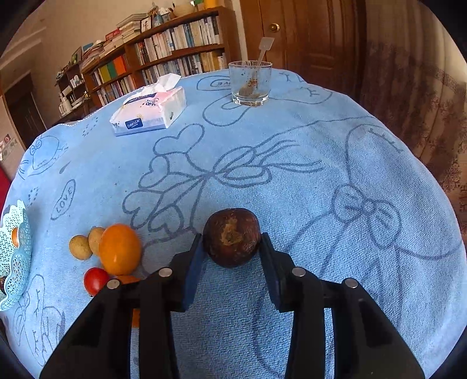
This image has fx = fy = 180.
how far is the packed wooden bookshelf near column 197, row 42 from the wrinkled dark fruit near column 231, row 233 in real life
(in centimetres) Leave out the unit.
127.2
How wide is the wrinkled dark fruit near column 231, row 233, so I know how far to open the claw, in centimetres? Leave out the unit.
3.8
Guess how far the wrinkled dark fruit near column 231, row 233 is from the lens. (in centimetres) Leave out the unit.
11.1
